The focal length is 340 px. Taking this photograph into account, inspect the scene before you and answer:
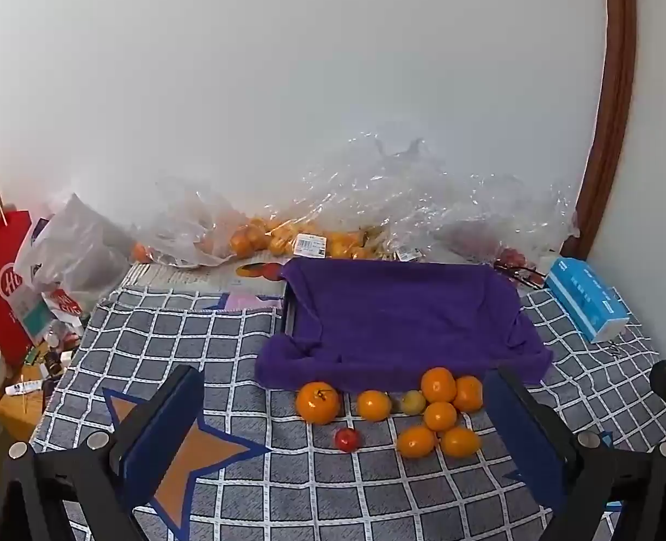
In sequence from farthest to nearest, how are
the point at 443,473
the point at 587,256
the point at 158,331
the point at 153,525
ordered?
the point at 587,256
the point at 158,331
the point at 443,473
the point at 153,525

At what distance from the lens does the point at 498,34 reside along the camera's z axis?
453mm

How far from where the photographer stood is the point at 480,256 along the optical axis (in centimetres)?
53.7

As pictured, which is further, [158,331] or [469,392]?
[158,331]

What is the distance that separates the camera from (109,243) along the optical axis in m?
0.62

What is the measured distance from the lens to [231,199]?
606 millimetres

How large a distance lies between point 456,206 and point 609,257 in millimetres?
460

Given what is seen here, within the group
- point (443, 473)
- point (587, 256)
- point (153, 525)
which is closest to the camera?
point (153, 525)

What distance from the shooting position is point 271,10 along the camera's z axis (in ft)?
1.40

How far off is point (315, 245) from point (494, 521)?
46.1 centimetres

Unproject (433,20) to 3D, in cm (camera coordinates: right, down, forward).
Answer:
(17.2, -43.8, 44.6)

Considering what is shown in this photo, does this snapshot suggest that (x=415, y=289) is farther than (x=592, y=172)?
No

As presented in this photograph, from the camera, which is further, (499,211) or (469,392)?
(499,211)

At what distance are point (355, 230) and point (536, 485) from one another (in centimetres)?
52.9

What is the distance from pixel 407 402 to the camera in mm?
319

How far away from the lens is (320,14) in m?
0.44

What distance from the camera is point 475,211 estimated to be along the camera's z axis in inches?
19.06

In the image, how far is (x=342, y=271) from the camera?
499mm

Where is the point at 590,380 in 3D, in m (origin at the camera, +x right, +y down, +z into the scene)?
(0.345, 0.149, 0.335)

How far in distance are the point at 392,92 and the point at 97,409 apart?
0.64 m

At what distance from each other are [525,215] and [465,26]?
1.273 ft

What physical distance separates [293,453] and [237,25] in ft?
2.02

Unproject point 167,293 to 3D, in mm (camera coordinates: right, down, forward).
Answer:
(-244, 34, 453)
